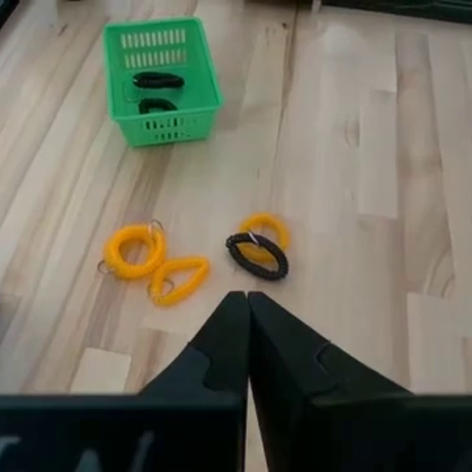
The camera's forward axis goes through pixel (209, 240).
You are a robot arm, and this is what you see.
What is the position of the black spring keychain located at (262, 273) expressed in the camera frame? Axes: x right, y down, z forward. Answer in cm.
Answer:
[4.9, 3.1, 38.9]
